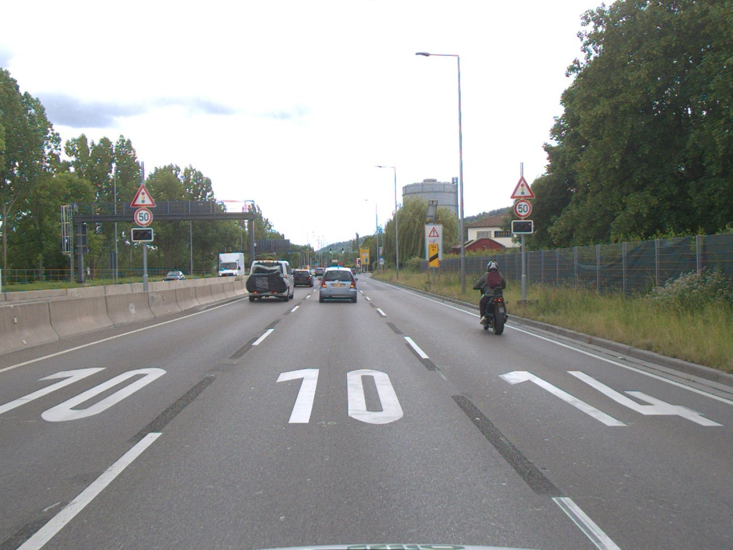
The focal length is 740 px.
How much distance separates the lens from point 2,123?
186ft

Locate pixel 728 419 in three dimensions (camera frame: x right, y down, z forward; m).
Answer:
(3.76, 1.43, 7.67)

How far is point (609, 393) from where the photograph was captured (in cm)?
925

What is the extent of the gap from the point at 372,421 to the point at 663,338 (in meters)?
7.98

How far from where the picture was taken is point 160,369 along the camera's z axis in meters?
11.2

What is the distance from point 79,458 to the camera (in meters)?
5.97

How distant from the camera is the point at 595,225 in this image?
1310 inches

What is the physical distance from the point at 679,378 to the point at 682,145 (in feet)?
77.2

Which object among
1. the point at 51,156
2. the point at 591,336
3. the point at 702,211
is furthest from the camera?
the point at 51,156

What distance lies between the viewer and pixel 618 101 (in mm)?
31016

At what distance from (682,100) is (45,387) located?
94.3ft

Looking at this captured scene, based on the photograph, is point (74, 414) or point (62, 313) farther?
point (62, 313)

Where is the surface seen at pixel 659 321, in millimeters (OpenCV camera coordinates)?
(5904, 887, 14894)

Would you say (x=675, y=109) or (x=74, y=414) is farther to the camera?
(x=675, y=109)

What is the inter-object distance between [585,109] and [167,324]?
74.1 feet

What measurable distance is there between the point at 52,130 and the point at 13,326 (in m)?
59.4

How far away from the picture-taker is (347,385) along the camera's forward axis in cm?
984

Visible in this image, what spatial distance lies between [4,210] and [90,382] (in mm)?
61167

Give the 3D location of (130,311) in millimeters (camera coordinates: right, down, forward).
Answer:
(-6619, 972, 20788)

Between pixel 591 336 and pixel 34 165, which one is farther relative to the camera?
pixel 34 165

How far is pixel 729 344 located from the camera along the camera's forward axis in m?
11.6

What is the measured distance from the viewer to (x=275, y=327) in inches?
763

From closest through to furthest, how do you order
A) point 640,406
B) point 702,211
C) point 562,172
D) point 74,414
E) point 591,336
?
point 74,414 → point 640,406 → point 591,336 → point 702,211 → point 562,172
